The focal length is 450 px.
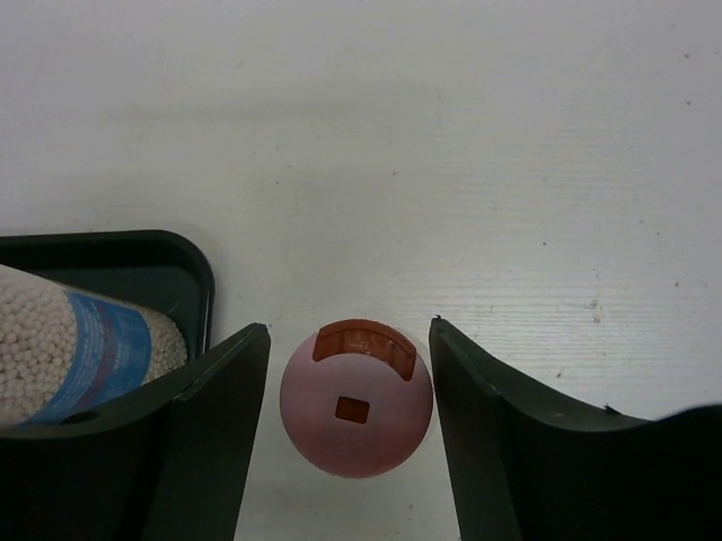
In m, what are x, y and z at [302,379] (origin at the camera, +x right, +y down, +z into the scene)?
(-0.018, 0.031, 0.133)

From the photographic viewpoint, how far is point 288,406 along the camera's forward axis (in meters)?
0.133

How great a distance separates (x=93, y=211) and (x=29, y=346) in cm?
16.1

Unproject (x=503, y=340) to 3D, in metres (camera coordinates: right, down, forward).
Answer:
(0.074, 0.035, 0.234)

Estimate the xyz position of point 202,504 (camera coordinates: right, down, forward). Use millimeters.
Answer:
(-33, 47, 90)

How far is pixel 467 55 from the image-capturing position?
279 mm

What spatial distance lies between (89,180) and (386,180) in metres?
0.193

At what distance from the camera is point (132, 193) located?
0.280 meters

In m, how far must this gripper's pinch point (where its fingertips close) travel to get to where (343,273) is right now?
0.105

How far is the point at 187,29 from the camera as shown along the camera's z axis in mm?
308

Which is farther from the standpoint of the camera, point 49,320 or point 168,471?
point 49,320

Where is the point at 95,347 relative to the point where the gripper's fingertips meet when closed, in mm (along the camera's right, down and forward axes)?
(-101, 10, 24)

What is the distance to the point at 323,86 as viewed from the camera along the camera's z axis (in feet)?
0.934

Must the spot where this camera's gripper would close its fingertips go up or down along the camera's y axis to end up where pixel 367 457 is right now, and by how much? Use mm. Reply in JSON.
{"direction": "down", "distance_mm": 34}

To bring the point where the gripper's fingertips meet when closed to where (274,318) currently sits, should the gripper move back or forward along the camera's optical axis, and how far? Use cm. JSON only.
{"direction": "forward", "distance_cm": 10.1}

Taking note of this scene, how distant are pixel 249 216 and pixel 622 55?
0.811 feet

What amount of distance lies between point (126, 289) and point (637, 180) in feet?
0.994

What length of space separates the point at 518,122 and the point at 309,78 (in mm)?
135

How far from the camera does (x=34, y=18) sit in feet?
1.070

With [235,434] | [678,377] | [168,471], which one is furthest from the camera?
[678,377]

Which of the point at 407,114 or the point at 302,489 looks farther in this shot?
the point at 407,114

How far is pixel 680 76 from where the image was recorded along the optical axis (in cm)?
26.1

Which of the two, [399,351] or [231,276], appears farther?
[231,276]

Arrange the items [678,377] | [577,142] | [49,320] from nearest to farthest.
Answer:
[49,320]
[678,377]
[577,142]

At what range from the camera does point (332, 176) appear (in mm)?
268

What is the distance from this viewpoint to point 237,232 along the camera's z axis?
0.265 meters

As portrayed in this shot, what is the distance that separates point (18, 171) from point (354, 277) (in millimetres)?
241
